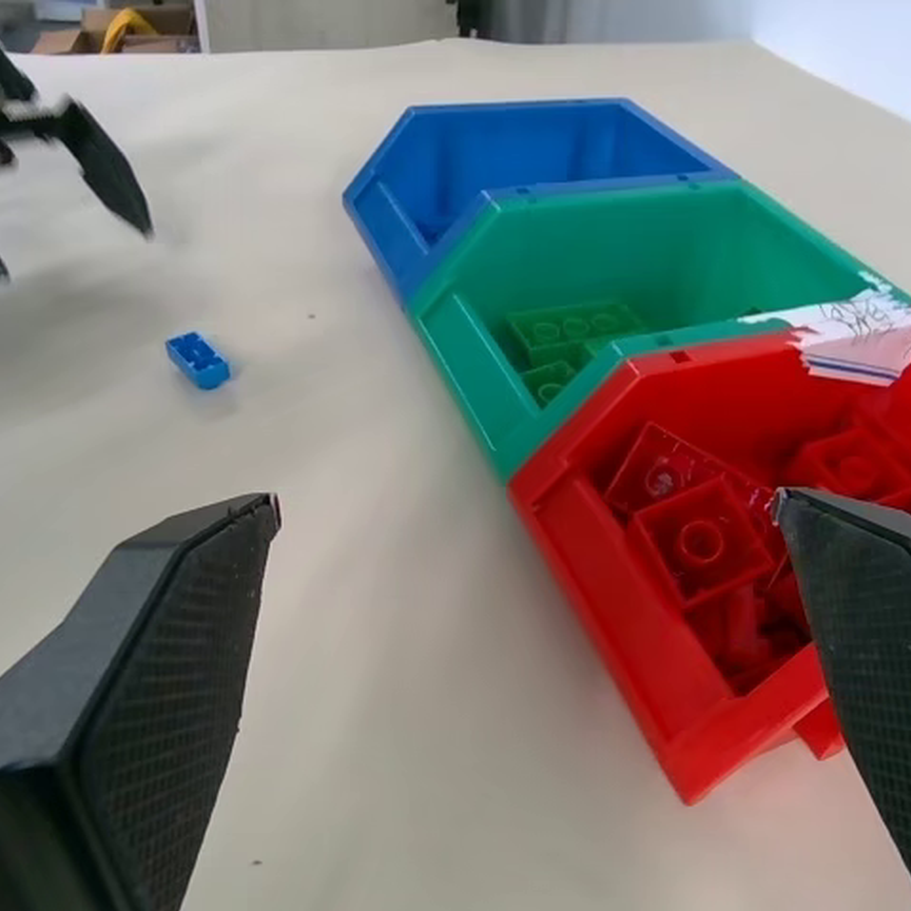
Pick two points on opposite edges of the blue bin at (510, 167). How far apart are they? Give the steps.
Physical span ≈ 17.7 cm
Edges: (358, 227), (646, 114)
Apparent span = sqrt((646 - 358)^2 + (227 - 114)^2) = 309 px
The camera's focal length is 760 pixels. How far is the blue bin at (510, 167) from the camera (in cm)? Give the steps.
Distance = focal length * physical span / apparent span = 760 * 17.7 / 309 = 43.5 cm
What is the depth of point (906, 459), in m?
0.282
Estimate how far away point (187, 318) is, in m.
0.370
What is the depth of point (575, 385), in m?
0.263
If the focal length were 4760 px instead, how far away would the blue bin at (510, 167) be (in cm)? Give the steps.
Distance = focal length * physical span / apparent span = 4760 * 17.7 / 309 = 272.7 cm
